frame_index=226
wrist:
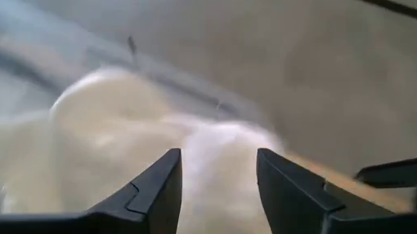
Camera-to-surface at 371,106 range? 132.5 centimeters
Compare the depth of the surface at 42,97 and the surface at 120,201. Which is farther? the surface at 42,97
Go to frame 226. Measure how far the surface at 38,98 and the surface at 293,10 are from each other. 146.4 centimeters
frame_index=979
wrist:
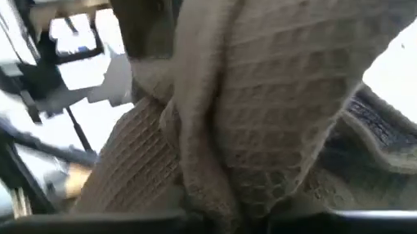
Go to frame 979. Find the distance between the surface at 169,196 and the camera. 6.6 centimeters
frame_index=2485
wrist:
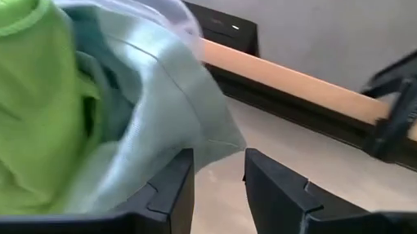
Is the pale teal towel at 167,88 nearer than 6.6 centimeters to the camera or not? no
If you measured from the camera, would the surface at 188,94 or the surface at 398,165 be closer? the surface at 188,94
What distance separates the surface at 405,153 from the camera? 21.8 centimeters
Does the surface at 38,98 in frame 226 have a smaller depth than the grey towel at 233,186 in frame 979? no
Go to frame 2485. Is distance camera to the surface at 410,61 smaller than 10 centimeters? no
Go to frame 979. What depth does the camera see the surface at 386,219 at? 3.6 centimeters
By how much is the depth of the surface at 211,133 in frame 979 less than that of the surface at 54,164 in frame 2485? 6.5 centimeters
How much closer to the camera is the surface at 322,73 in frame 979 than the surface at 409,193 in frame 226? 24.6 centimeters
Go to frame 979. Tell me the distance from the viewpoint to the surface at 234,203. 6.9 centimeters
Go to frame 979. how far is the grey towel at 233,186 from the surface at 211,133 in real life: 1.5 centimeters
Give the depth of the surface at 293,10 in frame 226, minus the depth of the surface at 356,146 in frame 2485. 125.0 centimeters
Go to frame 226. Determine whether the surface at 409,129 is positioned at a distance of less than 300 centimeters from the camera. yes
